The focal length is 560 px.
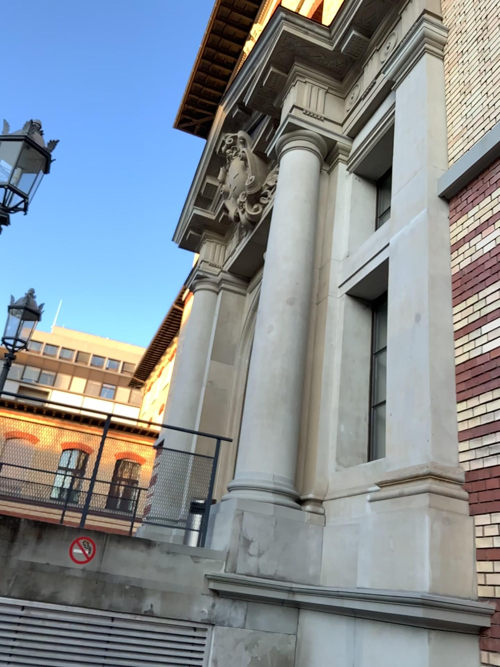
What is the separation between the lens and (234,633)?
450cm

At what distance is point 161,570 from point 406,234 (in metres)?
3.44

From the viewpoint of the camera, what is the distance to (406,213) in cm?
493

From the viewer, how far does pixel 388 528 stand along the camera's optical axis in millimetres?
3744

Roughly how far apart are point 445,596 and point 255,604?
186cm

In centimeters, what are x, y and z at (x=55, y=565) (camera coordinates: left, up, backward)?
(146, -179, -418)

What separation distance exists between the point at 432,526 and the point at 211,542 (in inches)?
78.3

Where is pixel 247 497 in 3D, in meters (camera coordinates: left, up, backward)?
(0.01, -1.52, -4.95)

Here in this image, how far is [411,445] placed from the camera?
155 inches

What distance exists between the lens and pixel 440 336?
4.17 m

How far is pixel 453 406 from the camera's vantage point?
396 cm

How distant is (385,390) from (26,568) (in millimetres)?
3054

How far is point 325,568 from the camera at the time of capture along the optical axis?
4.57m

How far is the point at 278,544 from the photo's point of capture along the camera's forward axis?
193 inches

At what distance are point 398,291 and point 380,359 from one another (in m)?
0.60

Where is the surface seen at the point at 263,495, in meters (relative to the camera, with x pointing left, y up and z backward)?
(-0.13, -1.51, -5.00)

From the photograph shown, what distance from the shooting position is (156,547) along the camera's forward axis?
449 cm
